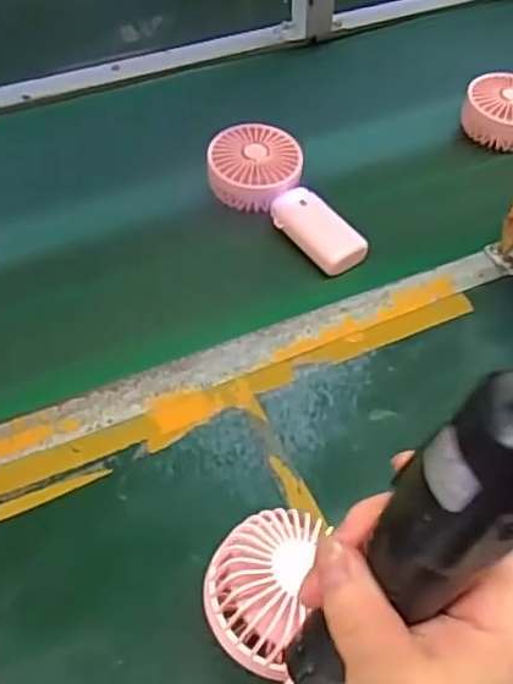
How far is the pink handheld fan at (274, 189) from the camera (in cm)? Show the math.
Edge pixels: (209, 141), (368, 251)
True size ≈ 17.6 cm
Size in the image = √((368 - 209)² + (251 - 141)²) = 193 px
Focal length ≈ 710 px
Distance = focal length × true size / size in the image = 710 × 17.6 / 193 = 64.7 cm
